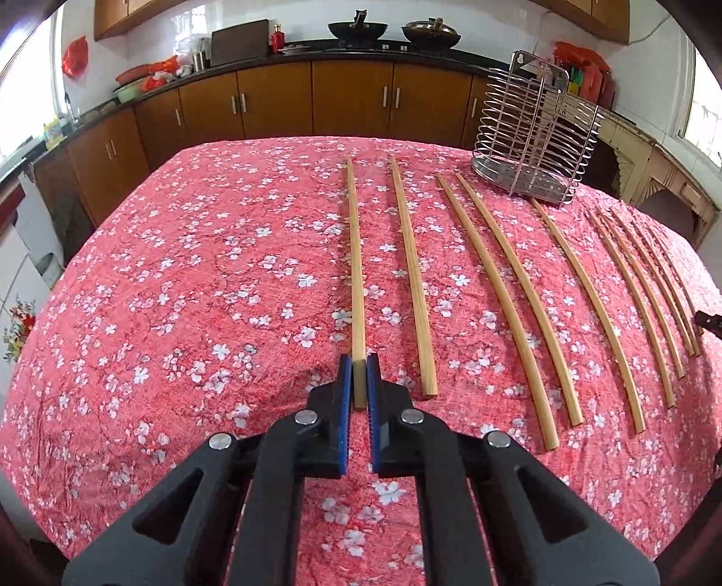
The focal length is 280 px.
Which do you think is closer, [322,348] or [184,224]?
[322,348]

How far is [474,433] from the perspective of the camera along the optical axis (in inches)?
4.14

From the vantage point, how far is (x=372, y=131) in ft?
3.85

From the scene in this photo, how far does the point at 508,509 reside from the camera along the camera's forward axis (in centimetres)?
4.1

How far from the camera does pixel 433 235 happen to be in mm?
194

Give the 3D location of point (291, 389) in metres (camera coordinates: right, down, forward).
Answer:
(-0.031, 0.043, 0.118)

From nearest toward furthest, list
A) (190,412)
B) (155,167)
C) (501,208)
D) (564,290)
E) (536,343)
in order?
1. (190,412)
2. (536,343)
3. (564,290)
4. (501,208)
5. (155,167)

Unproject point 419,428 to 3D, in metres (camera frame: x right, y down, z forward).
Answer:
(0.017, 0.039, 0.072)

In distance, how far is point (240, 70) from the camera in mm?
897

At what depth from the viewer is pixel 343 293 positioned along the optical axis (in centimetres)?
15.5

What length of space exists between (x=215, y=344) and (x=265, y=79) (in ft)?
4.44

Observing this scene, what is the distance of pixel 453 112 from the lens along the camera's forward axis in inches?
41.63

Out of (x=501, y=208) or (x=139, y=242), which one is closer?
(x=139, y=242)

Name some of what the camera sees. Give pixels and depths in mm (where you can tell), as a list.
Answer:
- wire utensil rack [536,130]
- pink flowered cloth [180,271]: 162 mm

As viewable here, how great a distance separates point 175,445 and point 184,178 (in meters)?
0.28

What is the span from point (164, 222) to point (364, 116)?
1204mm

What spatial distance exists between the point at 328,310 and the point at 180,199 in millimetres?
207

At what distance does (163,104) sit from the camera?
0.95m
